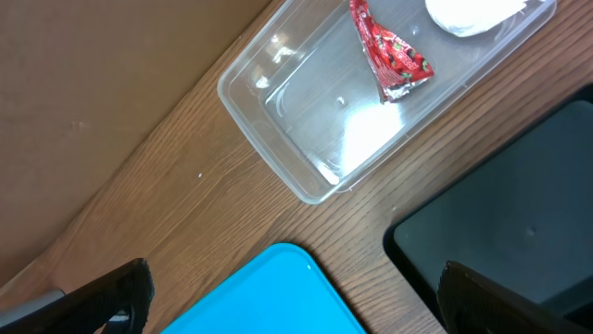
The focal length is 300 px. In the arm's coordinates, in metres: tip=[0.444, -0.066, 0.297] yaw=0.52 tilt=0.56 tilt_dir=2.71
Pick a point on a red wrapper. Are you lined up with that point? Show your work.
Red wrapper: pixel (389, 56)
Spot straight below the gripper: (377, 197)
Gap right in the image ≈ 0.016 m
Gap up in the image ≈ 0.174 m
Image right, in the arm's axes = (cos(yaw), sin(yaw)) = (cos(0.52), sin(0.52)) = (0.868, 0.497)
Image up, in the arm's axes = (-sin(yaw), cos(yaw)) = (-0.497, 0.868)
Move = gap right · image right + gap up · image up = 0.016 · (0.868, 0.497) + 0.174 · (-0.497, 0.868) = (-0.073, 0.159) m
New position = tip + move = (0.444, -0.066) + (-0.073, 0.159) = (0.371, 0.093) m
Length of the move = √((-0.073)² + 0.159²) = 0.175 m
Lined up (within 0.02 m)? 0.175 ≥ 0.02, so no
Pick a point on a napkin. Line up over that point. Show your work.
Napkin: pixel (473, 14)
Spot straight below the gripper: (377, 197)
Gap right in the image ≈ 0.104 m
Gap up in the image ≈ 0.206 m
Image right, in the arm's axes = (cos(yaw), sin(yaw)) = (cos(0.52), sin(0.52)) = (0.868, 0.497)
Image up, in the arm's axes = (-sin(yaw), cos(yaw)) = (-0.497, 0.868)
Move = gap right · image right + gap up · image up = 0.104 · (0.868, 0.497) + 0.206 · (-0.497, 0.868) = (-0.012, 0.230) m
New position = tip + move = (0.444, -0.066) + (-0.012, 0.230) = (0.432, 0.164) m
Length of the move = √((-0.012)² + 0.230²) = 0.230 m
Lined up before moving (within 0.02 m)? 0.230 ≥ 0.02, so no
